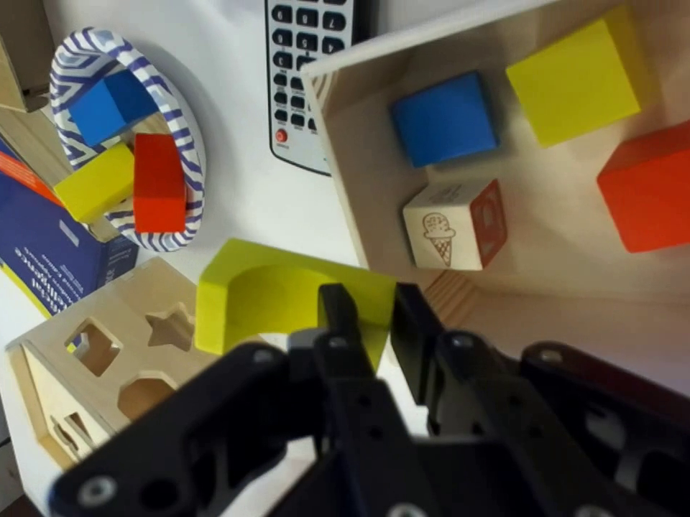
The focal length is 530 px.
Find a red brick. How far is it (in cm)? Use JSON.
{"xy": [161, 184], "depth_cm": 31.5}
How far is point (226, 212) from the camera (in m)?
0.35
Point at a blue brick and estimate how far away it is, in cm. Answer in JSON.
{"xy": [111, 108], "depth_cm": 32.9}
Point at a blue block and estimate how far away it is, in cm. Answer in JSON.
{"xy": [445, 120], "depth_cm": 21.1}
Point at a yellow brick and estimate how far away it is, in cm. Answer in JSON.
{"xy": [95, 184], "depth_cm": 37.8}
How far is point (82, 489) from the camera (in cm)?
8.1
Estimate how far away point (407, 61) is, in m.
0.22
